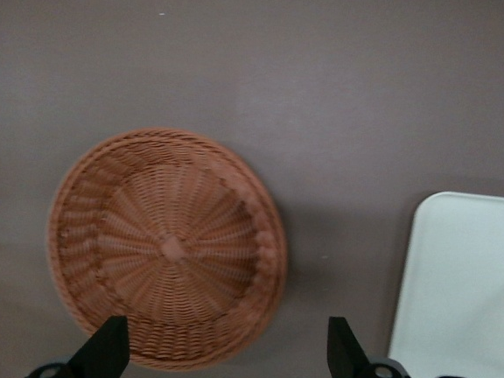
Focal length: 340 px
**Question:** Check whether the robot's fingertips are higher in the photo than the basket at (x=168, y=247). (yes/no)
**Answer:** no

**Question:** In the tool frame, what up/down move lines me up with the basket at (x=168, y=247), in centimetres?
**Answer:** 3.7 centimetres down

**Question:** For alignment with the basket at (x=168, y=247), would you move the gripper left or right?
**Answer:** left

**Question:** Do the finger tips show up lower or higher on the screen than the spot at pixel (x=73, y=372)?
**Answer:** higher

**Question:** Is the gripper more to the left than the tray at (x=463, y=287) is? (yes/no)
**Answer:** yes

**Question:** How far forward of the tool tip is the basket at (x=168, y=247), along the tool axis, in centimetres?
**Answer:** 27.1 centimetres

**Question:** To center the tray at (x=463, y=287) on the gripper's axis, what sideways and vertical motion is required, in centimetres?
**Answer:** 26.6 centimetres right, then 7.9 centimetres down

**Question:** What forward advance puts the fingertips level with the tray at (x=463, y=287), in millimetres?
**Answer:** 236 millimetres

